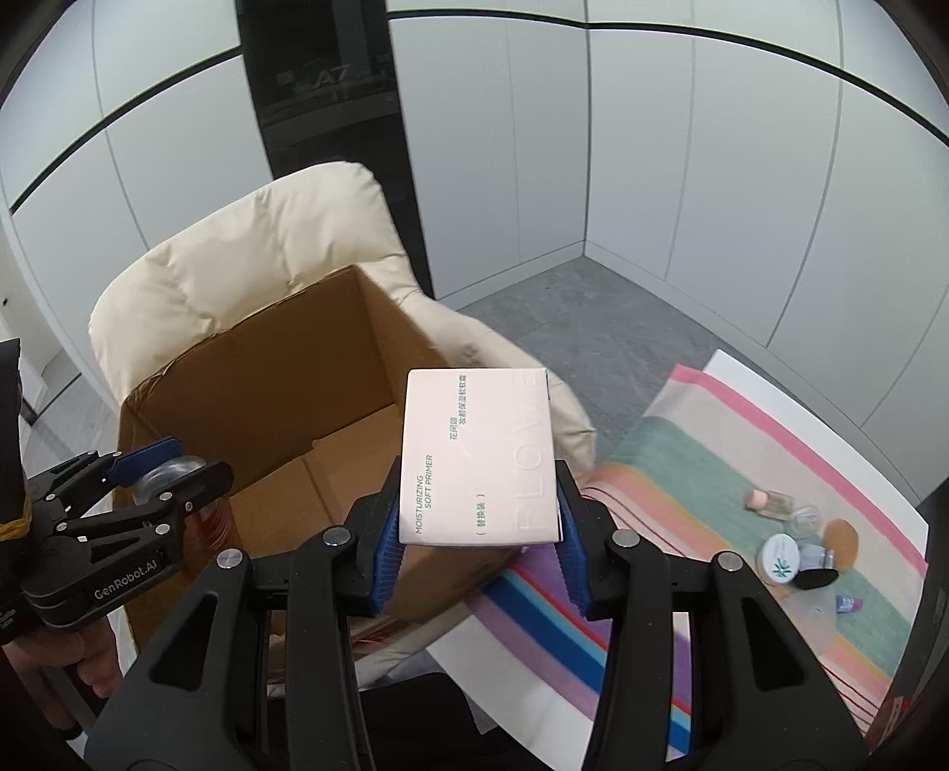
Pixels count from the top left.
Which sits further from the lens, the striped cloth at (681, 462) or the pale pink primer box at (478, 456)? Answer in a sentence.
Seen from the camera, of the pale pink primer box at (478, 456) and the striped cloth at (681, 462) the further one is the striped cloth.
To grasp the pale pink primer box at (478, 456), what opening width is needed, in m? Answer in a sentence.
The physical width of the pale pink primer box at (478, 456) comes out to 0.042 meters.
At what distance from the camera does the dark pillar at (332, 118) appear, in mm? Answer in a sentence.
The dark pillar at (332, 118) is at a depth of 701 millimeters.
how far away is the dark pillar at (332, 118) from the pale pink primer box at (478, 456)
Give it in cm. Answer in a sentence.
The distance of the pale pink primer box at (478, 456) from the dark pillar at (332, 118) is about 96.7 centimeters.
